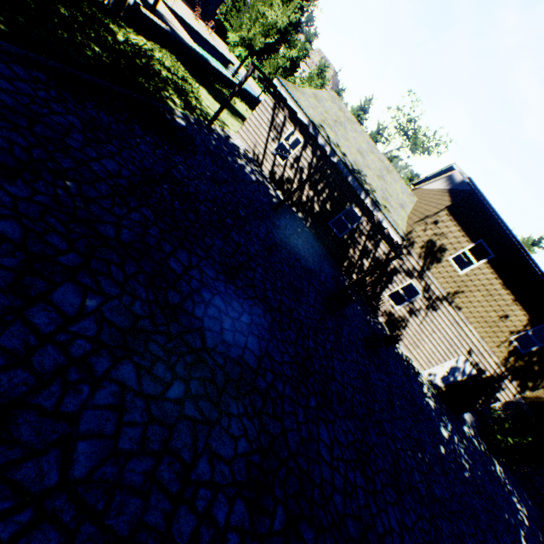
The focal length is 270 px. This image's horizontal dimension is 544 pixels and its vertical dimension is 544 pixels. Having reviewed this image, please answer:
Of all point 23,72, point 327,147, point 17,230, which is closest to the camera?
point 17,230

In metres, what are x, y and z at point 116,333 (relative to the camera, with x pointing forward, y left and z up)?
(3.90, 2.24, -0.88)

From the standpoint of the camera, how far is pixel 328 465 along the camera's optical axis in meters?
5.55

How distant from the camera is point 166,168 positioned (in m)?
7.55

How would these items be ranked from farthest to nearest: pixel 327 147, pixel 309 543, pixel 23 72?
pixel 327 147 → pixel 23 72 → pixel 309 543

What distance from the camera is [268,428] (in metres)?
4.95

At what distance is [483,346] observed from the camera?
1396cm

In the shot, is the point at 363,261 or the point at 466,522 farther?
the point at 363,261

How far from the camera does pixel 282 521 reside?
4129mm

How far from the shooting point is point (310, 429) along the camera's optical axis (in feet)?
18.9

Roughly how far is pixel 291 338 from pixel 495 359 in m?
13.1

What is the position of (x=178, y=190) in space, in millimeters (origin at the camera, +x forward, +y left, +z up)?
(7344, 2536, 2192)

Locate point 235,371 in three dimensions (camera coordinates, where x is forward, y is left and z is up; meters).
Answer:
(5.17, 0.69, -1.88)

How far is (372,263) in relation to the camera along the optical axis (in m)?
14.6

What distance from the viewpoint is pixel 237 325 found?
5973mm

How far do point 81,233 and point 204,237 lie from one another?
292cm

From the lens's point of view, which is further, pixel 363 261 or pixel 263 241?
pixel 363 261

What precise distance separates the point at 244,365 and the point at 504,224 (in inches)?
499

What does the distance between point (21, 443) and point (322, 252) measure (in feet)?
42.8

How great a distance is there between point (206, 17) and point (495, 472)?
55992mm

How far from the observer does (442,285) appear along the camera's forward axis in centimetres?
1379

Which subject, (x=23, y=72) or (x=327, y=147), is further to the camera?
(x=327, y=147)

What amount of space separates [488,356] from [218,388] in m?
15.4
